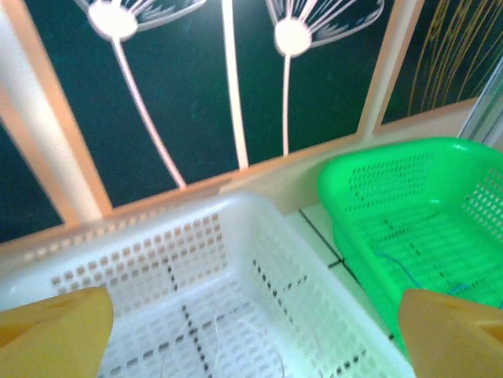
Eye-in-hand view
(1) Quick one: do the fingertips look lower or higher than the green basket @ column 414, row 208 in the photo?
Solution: Lower.
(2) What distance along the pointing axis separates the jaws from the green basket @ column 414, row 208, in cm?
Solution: 32.8 centimetres.
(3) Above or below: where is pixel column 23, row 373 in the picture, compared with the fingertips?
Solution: Below.
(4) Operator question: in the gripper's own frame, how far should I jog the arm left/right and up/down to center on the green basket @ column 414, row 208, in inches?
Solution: Right 9.4 inches; down 6.0 inches.
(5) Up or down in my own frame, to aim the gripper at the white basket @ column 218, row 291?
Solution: Down.
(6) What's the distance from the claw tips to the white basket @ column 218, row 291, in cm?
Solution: 27.9 centimetres.
